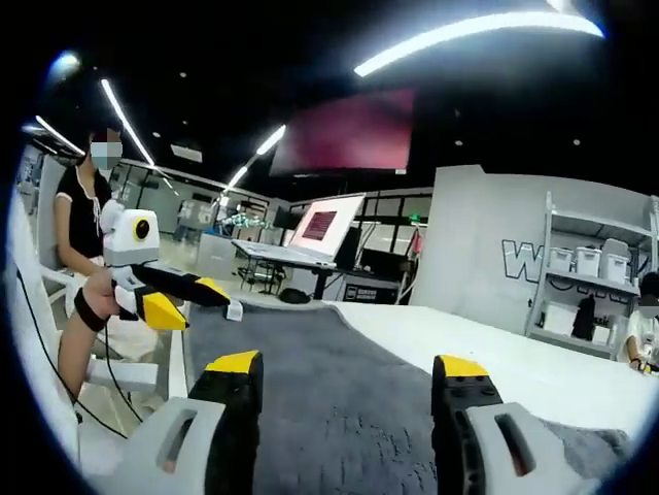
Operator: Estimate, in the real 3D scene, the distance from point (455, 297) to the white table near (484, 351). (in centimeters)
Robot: 220.9 cm.
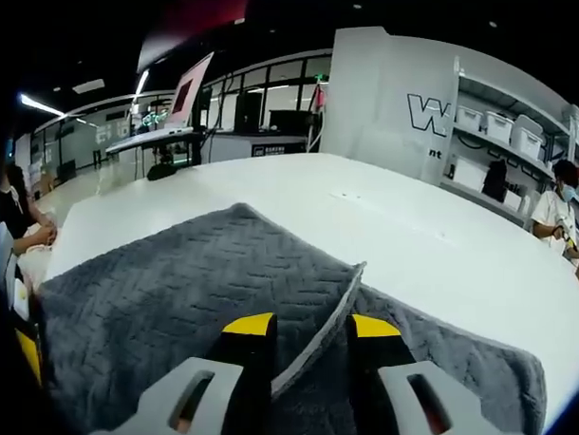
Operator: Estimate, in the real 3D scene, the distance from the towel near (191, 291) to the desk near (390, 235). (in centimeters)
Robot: 27.6 cm.
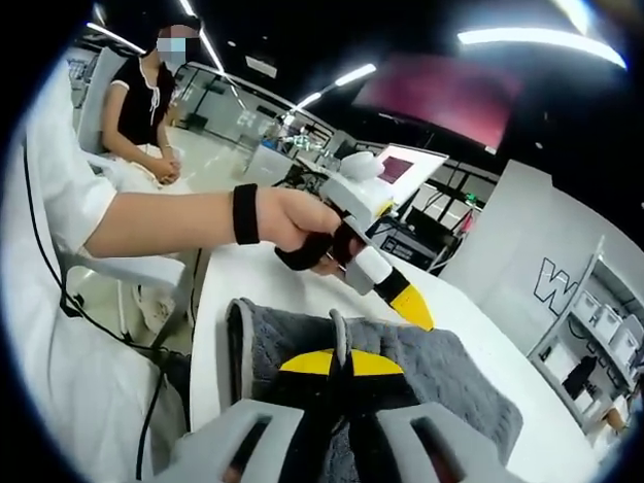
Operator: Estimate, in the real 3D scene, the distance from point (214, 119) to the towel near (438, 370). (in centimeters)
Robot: 639.2 cm.
